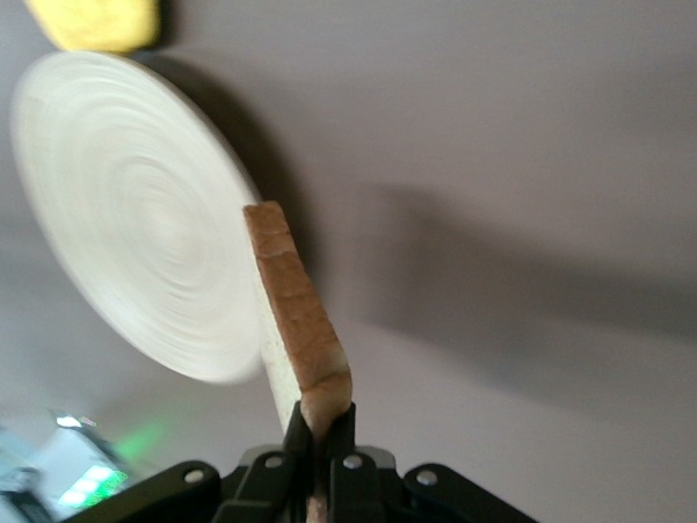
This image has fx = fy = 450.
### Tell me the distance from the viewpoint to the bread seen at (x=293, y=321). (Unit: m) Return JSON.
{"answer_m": 0.149}

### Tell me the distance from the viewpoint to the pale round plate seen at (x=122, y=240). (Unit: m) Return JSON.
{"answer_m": 0.429}

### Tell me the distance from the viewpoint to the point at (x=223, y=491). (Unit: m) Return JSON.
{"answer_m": 0.112}

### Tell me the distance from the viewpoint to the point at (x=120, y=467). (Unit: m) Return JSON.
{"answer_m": 0.823}

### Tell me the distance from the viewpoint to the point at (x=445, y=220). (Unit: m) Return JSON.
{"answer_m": 0.273}

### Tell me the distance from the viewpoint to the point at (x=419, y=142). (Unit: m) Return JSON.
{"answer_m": 0.260}

